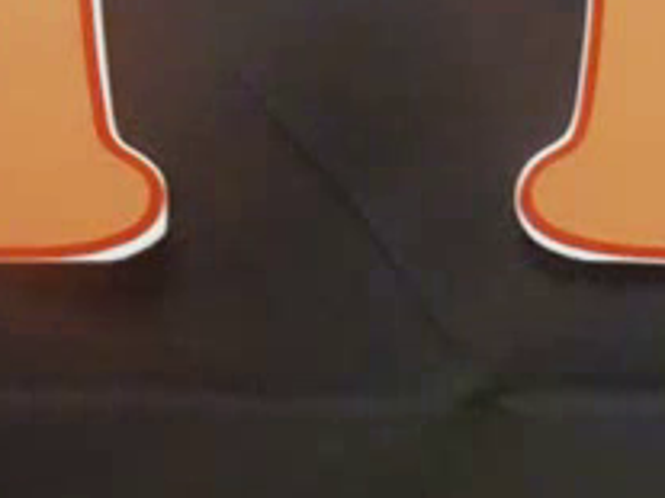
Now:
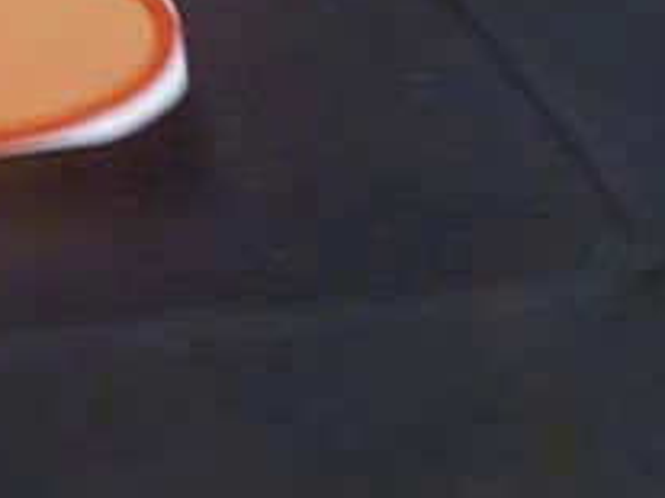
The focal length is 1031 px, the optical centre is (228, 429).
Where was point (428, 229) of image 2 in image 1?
[317, 346]
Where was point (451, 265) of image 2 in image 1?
[331, 373]
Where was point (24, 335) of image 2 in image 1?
[39, 390]
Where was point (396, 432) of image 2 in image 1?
[288, 494]
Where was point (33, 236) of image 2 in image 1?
[56, 321]
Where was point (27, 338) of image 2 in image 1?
[40, 393]
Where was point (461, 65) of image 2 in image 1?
[344, 236]
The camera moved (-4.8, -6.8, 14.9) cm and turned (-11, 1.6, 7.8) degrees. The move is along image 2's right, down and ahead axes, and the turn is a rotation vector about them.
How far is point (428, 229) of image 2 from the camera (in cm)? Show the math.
Same point in image 1: (317, 346)
Lens distortion: too large to triangulate
Estimated depth: about 31.8 cm
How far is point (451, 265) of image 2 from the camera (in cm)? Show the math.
Same point in image 1: (331, 373)
Lens distortion: too large to triangulate
Estimated depth: about 32.8 cm
